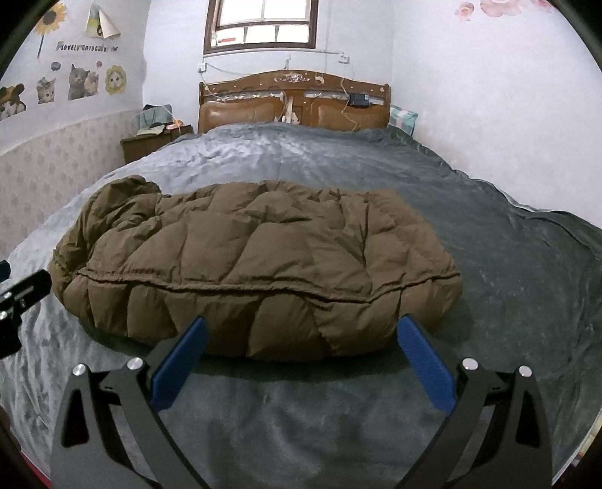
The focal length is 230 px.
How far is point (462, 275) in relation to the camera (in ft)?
1.05

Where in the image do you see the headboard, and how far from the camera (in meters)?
(293, 102), 1.723 meters

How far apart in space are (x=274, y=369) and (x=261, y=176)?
1.974 feet

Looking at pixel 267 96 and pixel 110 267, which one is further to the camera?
pixel 267 96

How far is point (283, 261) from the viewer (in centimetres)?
19.2

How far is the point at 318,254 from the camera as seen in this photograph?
210 mm

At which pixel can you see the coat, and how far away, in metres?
(244, 264), 0.185 metres

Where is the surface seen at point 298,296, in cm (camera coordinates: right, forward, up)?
(-0.3, 17.6, -3.7)

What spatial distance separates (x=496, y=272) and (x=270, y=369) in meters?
0.43

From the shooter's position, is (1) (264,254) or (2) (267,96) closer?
(1) (264,254)

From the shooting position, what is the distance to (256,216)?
9.43 inches

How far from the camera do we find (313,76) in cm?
163.7

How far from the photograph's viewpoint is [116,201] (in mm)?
262

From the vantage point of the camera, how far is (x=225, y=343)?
17.8 cm

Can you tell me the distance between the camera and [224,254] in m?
0.19

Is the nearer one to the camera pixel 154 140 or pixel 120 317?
pixel 120 317

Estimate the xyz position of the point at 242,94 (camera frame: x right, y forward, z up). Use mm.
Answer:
(-539, 1709, 1392)

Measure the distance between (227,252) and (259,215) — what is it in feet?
0.21

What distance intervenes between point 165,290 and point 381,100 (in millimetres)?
2263
